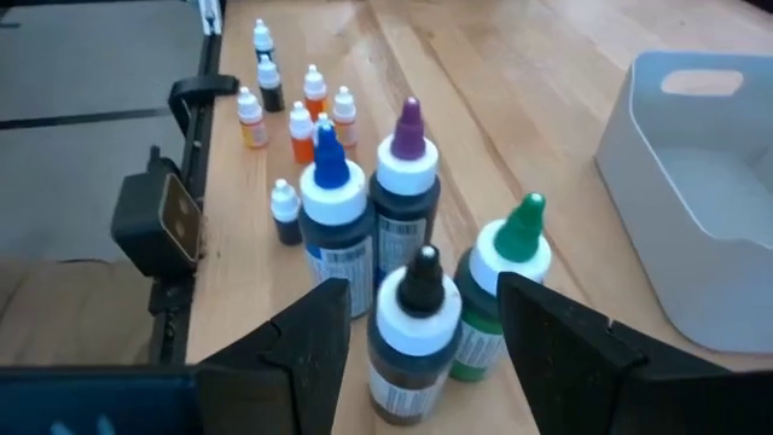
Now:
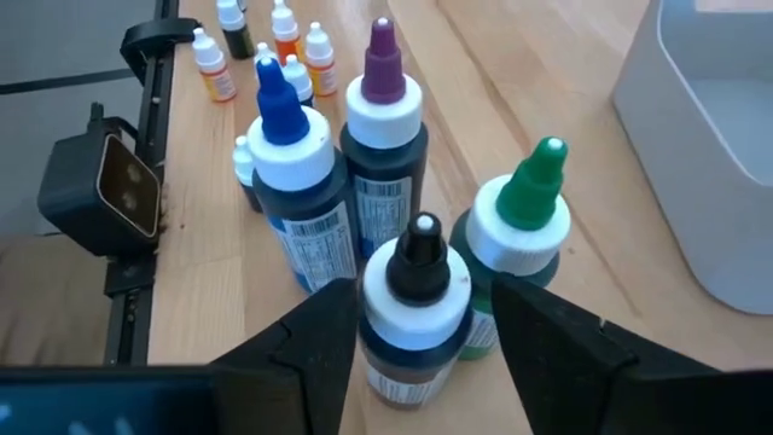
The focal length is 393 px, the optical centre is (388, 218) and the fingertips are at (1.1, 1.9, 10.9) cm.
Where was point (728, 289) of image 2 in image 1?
[697, 328]
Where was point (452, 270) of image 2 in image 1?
[446, 287]
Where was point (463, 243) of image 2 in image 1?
[467, 275]
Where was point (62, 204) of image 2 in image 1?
[131, 230]
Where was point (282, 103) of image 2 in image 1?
[332, 157]
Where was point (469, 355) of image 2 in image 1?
[464, 375]
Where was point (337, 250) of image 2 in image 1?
[360, 277]
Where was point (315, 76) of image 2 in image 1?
[340, 130]
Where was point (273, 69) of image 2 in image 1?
[330, 133]
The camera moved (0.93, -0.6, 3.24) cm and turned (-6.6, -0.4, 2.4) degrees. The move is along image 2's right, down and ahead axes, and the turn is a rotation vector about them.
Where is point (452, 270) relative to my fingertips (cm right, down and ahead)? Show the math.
Same point in image 1: (446, 287)
Lens distortion: small
Without the rotation = (446, 287) rotated by (6.6, 0.4, -2.4) degrees = (450, 239)
Parallax in y = 239 - 270 = -31 px
Pixels from centre = 239 - 218 = 21 px
Depth = (focal length × move down - pixels from centre × move ahead) / parallax = (393 × (-0.6) - 21 × 3.24) / (-31) = (-235.8 - 68.04) / (-31) = -303.84 / (-31) = 9.8 cm
Right of the camera = (x - centre x) × depth / focal length = (452 - 388) × 9.8 / 393 = 1.6 cm
Down from the camera = (y - centre y) × depth / focal length = (270 - 218) × 9.8 / 393 = 1.3 cm
Offset = (right, down, depth) - fingertips = (1.6, 1.3, 9.8) - (1.1, 1.9, 10.9) = (0.5, -0.6, -1.1) cm
Between the fingers? yes
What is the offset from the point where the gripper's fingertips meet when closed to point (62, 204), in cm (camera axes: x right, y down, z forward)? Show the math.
Same point in image 1: (131, 230)
Lens distortion: small
Without the rotation = (131, 230) rotated by (6.6, 0.4, -2.4) degrees = (134, 195)
Parallax in x = 134 - 62 = 72 px
Pixels from centre = 134 - 388 = -254 px
Depth = (focal length × move right - pixels from centre × move ahead) / parallax = (393 × 0.93 - (-254) × 3.24) / 72 = (365.49 - (-822.96)) / 72 = 1188.45 / 72 = 16.5 cm
Right of the camera ≈ -13.9 cm
Down from the camera ≈ -0.6 cm
Offset = (right, down, depth) - fingertips = (-13.9, -0.6, 16.5) - (1.1, 1.9, 10.9) = (-15.0, -2.5, 5.6) cm
Between the fingers? no
